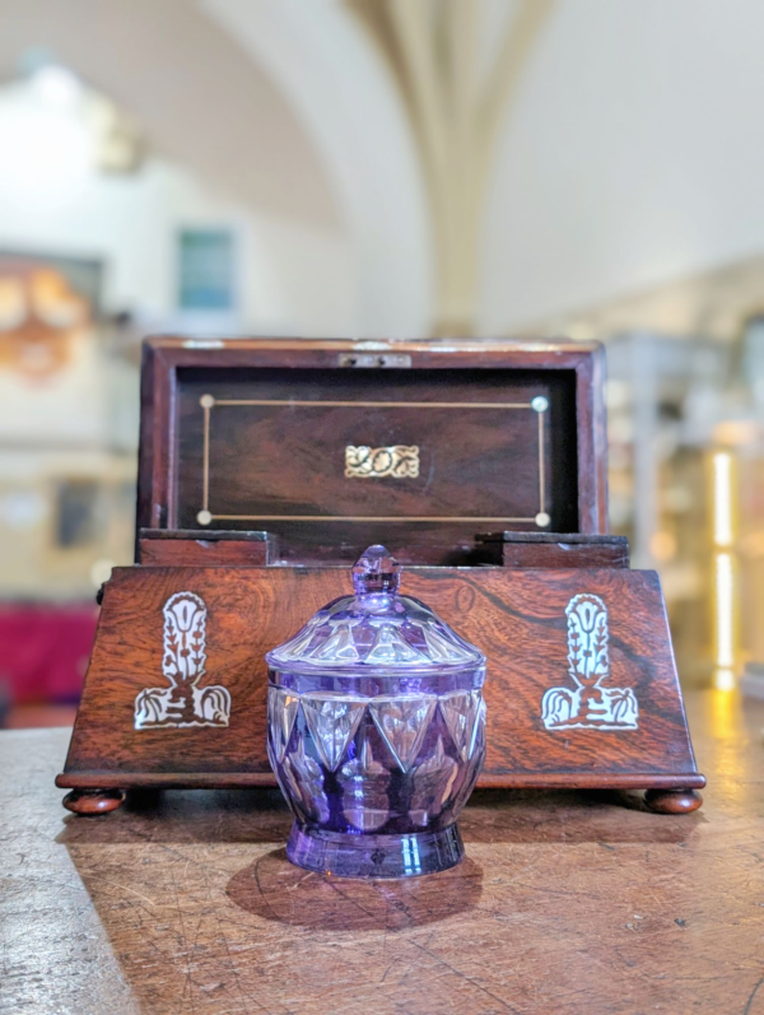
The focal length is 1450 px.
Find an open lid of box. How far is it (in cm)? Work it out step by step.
Location: (371, 441)
Edges: (141, 441), (604, 445)
Span in pixels = √((604 - 141)² + (445 - 441)²) = 463 px
Physical span ≈ 26.8 cm
Distance from the camera = focal length × physical span / span in pixels = 1450 × 26.8 / 463 = 83.9 cm
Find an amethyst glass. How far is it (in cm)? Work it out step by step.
Location: (376, 730)
Edges: (376, 546), (376, 875)
Span in pixels = 875 - 546 = 329 px
Physical span ≈ 13.8 cm
Distance from the camera = focal length × physical span / span in pixels = 1450 × 13.8 / 329 = 60.8 cm
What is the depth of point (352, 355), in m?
0.828
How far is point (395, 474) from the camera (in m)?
0.841
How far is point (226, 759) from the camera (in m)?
0.696
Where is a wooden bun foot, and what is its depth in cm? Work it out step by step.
Location: (93, 801)
Edges: (63, 802), (124, 799)
Span in pixels = √((124 - 63)² + (802 - 799)²) = 61 px
Physical span ≈ 2.9 cm
Distance from the camera = focal length × physical span / span in pixels = 1450 × 2.9 / 61 = 68.9 cm
